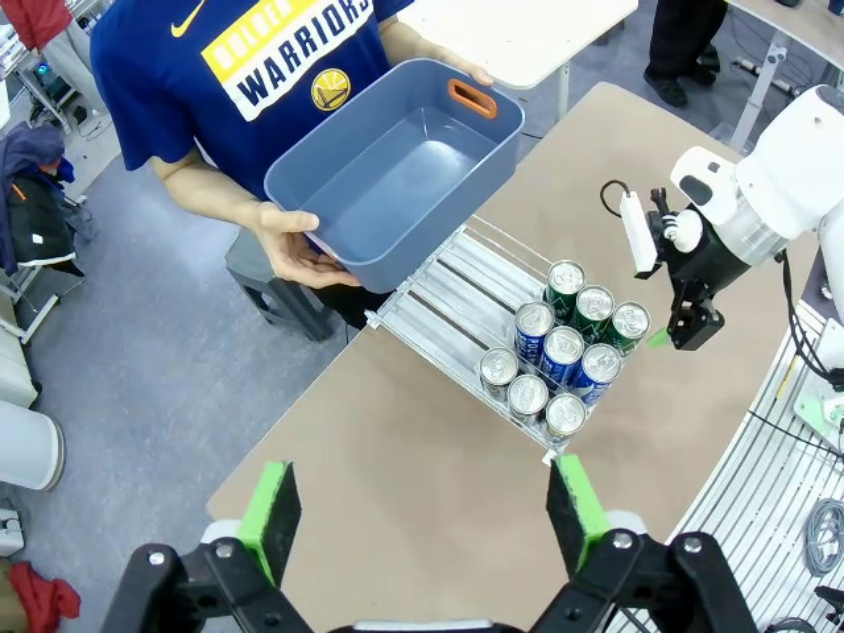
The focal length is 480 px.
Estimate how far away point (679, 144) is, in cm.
83.6
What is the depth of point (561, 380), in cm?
63.0
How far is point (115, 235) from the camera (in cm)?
227.7
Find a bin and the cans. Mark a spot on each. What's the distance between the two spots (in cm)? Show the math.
Bin: at (396, 164), depth ~ 60.5 cm
Cans: at (559, 358), depth ~ 58.0 cm
Gap across the image ~ 32.7 cm
Depth gap = 60.5 - 58.0 = 2.5 cm
Total distance = sqrt(gap across the image**2 + depth gap**2) = sqrt(32.7**2 + 2.5**2) = 32.8 cm
